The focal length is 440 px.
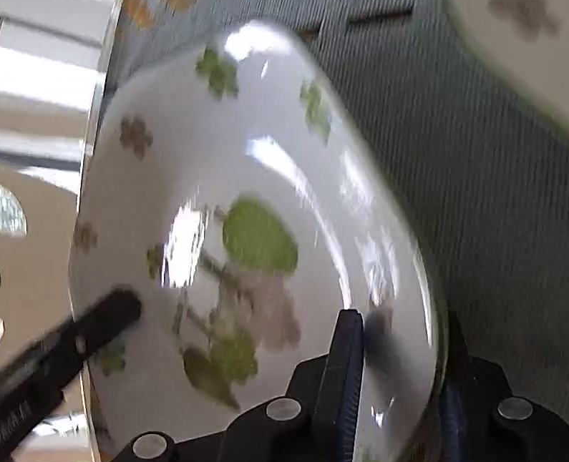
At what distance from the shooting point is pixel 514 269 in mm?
114

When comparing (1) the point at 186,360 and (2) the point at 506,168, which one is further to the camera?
(1) the point at 186,360

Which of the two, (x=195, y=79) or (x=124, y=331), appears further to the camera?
(x=124, y=331)

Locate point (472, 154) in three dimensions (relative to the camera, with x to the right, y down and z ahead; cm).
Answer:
(5.6, -2.3, 12.3)

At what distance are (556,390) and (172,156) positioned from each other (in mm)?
169

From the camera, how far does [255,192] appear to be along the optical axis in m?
0.159

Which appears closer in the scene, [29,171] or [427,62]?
[427,62]

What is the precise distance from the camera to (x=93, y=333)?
0.622 feet

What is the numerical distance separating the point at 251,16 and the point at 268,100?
7.8cm

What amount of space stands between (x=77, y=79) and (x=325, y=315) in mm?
422

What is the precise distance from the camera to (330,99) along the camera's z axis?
0.395 feet

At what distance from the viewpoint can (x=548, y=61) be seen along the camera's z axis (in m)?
0.073

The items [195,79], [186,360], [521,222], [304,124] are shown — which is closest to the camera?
[521,222]

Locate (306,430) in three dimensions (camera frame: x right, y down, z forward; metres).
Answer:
(0.003, 0.037, 0.076)

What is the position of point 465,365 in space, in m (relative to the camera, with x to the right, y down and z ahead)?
(0.038, 0.030, 0.087)

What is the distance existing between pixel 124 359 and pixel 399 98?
0.174 m

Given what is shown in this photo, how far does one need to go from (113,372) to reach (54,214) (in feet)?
0.939

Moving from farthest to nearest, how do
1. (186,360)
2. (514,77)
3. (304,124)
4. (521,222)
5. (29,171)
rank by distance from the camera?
1. (29,171)
2. (186,360)
3. (304,124)
4. (521,222)
5. (514,77)

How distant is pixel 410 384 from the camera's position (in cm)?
9.7

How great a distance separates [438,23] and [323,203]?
73 millimetres

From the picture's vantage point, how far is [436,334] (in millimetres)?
91

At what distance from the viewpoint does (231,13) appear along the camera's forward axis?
7.96 inches

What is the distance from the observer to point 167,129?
7.05 inches
